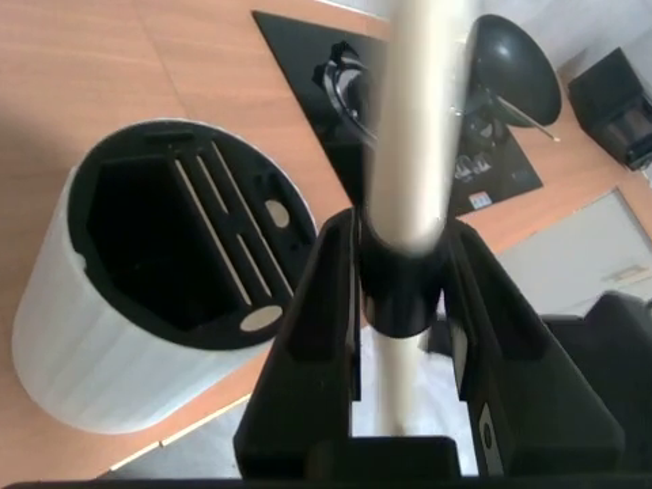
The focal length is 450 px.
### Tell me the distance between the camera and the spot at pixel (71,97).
18.3 inches

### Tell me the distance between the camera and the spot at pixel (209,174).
10.3 inches

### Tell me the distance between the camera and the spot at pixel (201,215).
9.8 inches

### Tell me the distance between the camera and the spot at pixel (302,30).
30.7 inches

